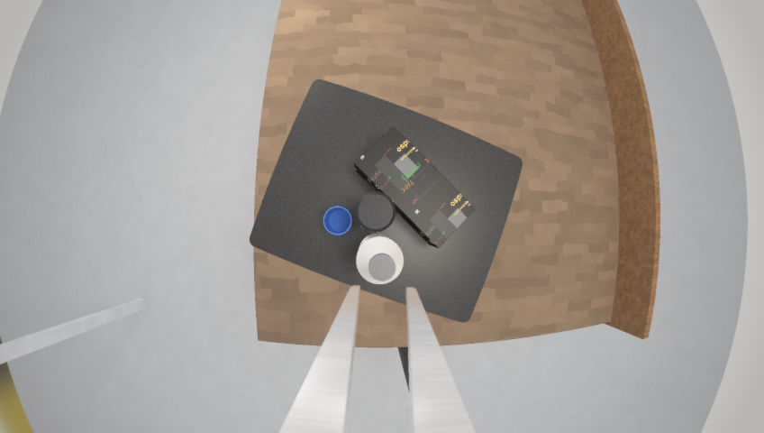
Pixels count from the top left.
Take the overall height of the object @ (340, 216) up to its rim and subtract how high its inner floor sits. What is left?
4.0 cm
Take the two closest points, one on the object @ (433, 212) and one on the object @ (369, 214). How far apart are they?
0.5 cm
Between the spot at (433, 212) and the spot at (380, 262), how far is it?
16.4 cm
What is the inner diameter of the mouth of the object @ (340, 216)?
4.2 cm
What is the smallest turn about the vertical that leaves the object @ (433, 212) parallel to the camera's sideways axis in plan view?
45°
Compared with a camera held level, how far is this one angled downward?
87°
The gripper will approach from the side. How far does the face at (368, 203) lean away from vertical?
90°
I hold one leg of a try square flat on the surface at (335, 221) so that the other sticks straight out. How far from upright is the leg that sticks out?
0°
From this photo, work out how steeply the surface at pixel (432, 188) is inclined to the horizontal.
0°
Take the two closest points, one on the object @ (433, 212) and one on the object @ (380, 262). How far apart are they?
4.2 cm
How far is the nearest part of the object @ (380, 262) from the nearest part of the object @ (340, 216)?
2.9 cm
